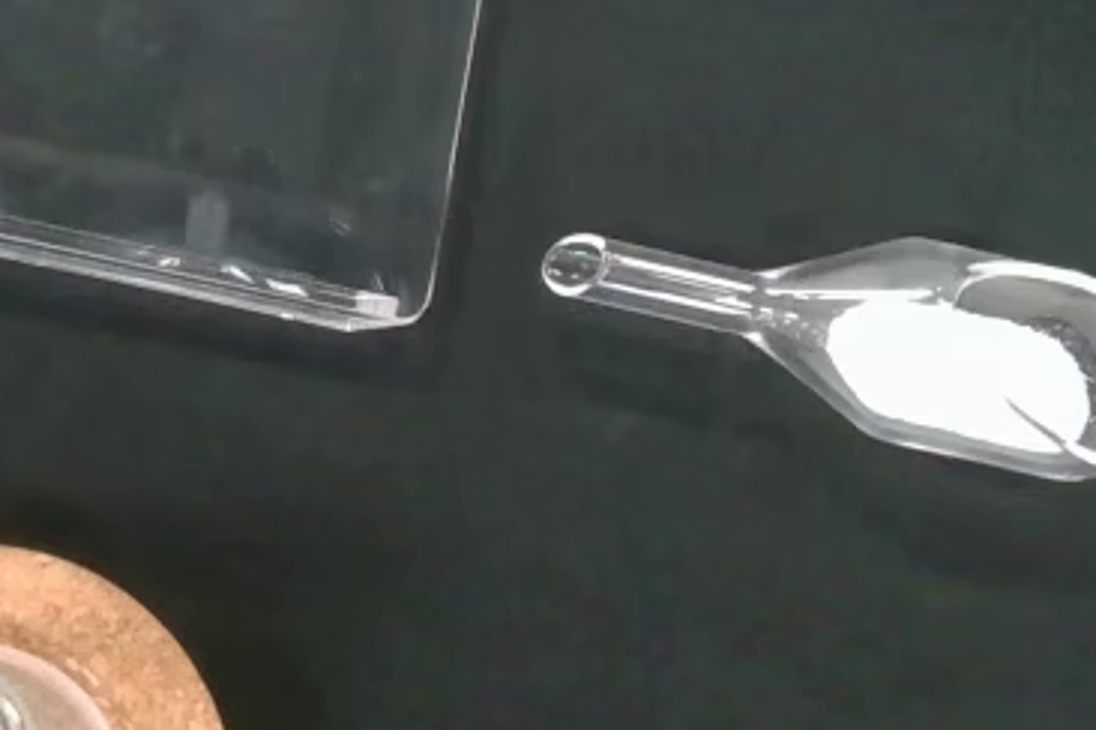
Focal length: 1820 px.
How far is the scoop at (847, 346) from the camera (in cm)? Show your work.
True span ~ 2.9 cm
Endpoints: (834, 406), (870, 246)
Apparent span = sqrt((870 - 834)**2 + (406 - 246)**2) = 164 px
Distance from the camera = focal length * true span / apparent span = 1820 * 2.9 / 164 = 32.2 cm
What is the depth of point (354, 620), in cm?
29.3
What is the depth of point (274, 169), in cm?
32.0
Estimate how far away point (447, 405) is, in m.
0.310
